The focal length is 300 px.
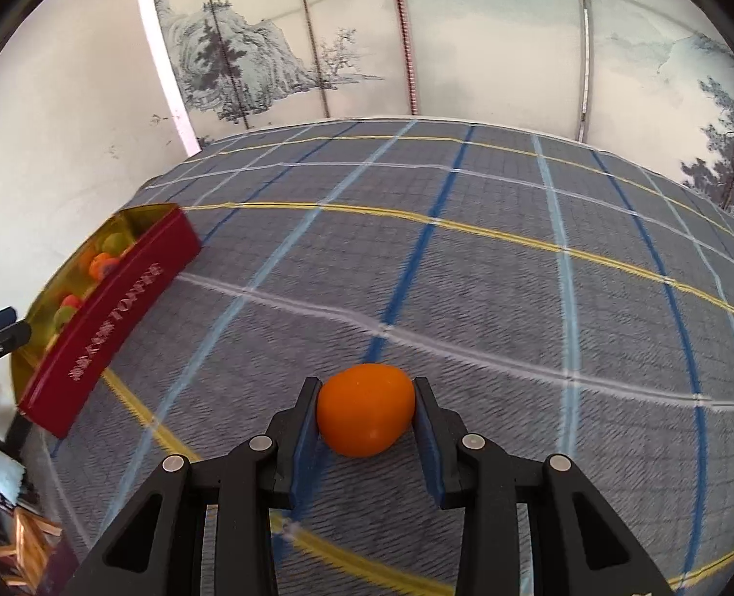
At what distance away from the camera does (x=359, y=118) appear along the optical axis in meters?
0.511

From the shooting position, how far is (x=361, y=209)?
0.249 m

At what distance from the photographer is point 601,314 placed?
0.143 m

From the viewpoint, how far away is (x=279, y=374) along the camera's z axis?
148 millimetres

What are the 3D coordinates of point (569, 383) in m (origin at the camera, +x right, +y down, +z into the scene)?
(0.101, 0.042, 0.119)

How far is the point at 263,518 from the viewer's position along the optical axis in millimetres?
52

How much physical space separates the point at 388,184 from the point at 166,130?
1.859 meters

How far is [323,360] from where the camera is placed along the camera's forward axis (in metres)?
0.151

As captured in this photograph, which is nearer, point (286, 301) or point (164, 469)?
point (164, 469)

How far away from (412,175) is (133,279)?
0.911 ft

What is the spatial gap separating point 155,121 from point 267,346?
1.940m

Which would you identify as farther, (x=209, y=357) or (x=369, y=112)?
(x=369, y=112)

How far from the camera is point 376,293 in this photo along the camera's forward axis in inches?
7.01

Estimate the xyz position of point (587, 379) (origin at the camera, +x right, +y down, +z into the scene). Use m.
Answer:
(0.113, 0.040, 0.118)

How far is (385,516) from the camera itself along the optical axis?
3.73 inches

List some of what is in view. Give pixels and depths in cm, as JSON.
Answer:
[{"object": "tin", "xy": [109, 319], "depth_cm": 16.9}, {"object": "orange fruit", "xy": [364, 409], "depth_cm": 9.9}, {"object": "grey-blue plaid tablecloth", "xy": [513, 296], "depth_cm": 16.3}]

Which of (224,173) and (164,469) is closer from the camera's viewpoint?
(164,469)

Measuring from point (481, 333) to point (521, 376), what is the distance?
0.032 metres
